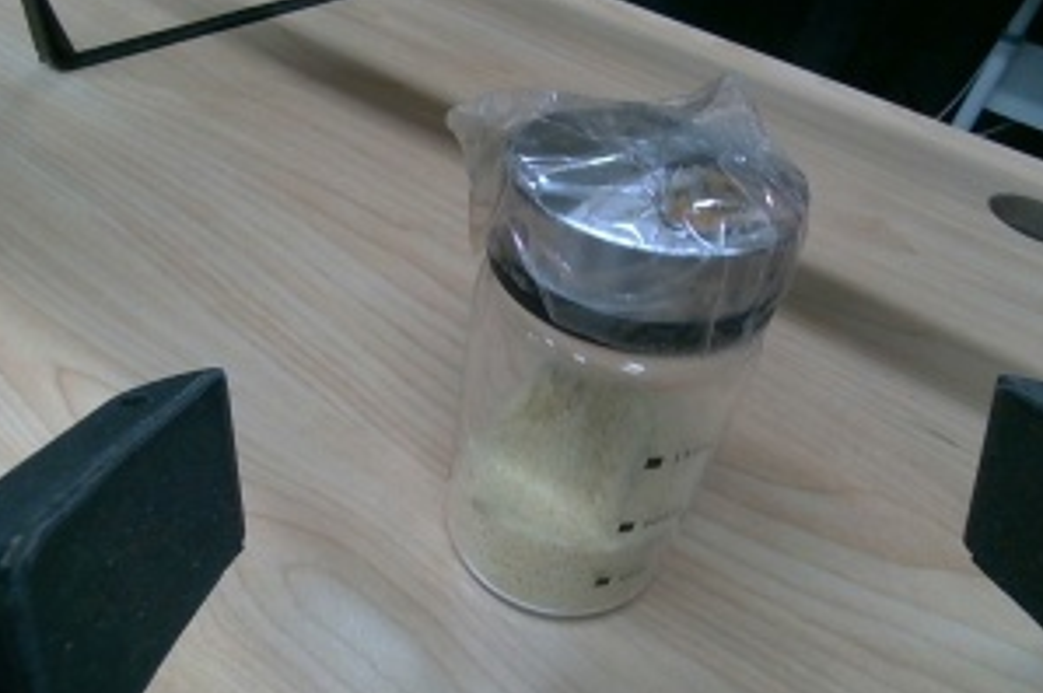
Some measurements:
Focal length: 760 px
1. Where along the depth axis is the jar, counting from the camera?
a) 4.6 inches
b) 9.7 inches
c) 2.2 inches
a
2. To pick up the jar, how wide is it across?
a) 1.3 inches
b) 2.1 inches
b
